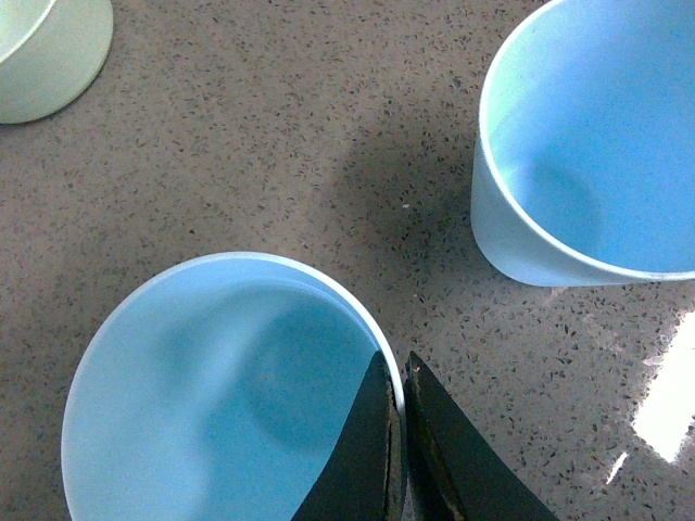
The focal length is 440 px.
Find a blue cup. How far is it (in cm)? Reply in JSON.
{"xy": [215, 385], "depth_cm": 15.1}
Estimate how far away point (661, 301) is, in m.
0.173
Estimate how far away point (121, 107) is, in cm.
21.9
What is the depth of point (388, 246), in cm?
19.0
